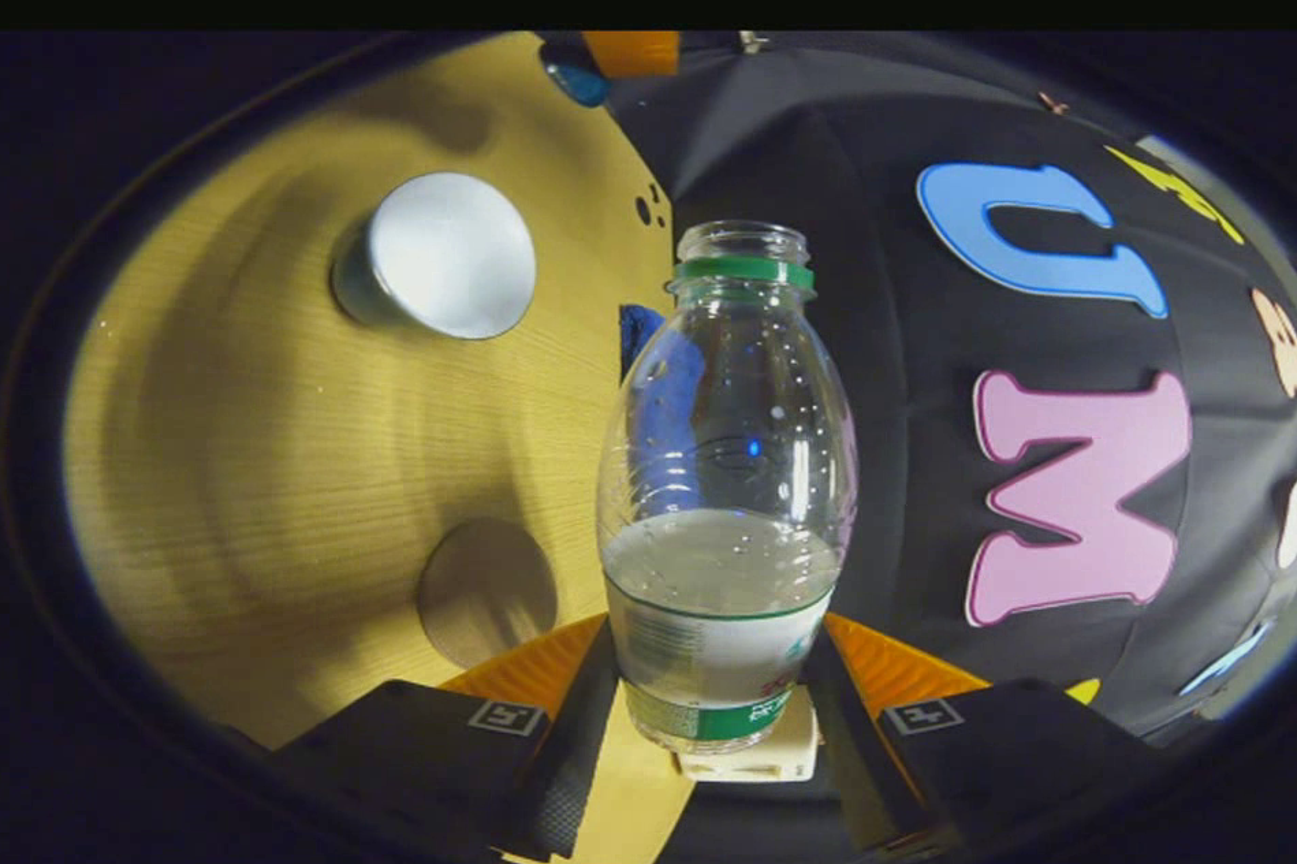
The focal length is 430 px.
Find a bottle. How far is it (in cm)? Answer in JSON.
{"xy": [730, 434], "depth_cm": 9.1}
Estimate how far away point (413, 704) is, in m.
0.063
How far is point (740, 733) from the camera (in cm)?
11.6
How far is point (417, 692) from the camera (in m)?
0.068
